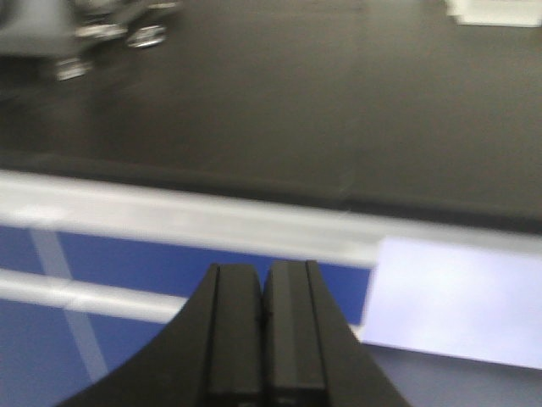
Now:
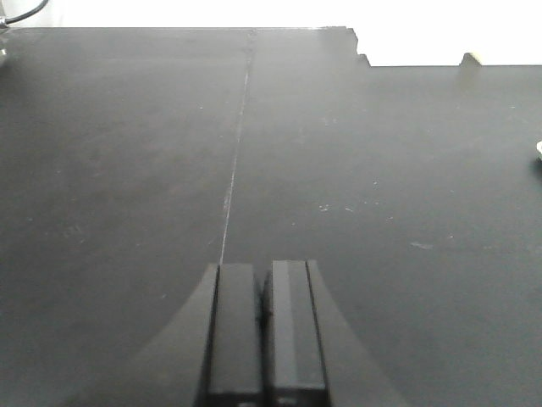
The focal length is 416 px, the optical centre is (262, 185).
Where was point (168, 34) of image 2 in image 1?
out of view
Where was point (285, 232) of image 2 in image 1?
[390, 108]
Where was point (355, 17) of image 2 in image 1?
out of view
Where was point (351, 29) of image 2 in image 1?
out of view
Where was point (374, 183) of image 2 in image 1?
[455, 90]
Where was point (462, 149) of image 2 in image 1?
[527, 77]
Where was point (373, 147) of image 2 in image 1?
[457, 71]
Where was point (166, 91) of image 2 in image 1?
[296, 32]
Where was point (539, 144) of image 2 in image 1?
out of view
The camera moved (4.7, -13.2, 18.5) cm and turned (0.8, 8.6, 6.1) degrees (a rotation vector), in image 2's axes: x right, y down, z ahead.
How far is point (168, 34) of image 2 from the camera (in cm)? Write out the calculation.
Same point in image 1: out of view, so can't triangulate
Estimated depth ≈ 74.0 cm
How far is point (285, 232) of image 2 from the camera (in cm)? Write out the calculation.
Same point in image 1: (390, 108)
Lens distortion: small
With the camera's turn undone = (390, 108) rotated by (-0.8, -8.6, -6.1) degrees = (316, 107)
Shift in y = 107 - 232 = -125 px
Pixels from centre = 107 - 185 = -78 px
Depth = (focal length × move down - pixels from centre × move ahead) / shift = (416 × (-13.2) - (-78) × 18.5) / (-125) = (-5491.2 - (-1443)) / (-125) = -4048.2 / (-125) = 32.4 cm
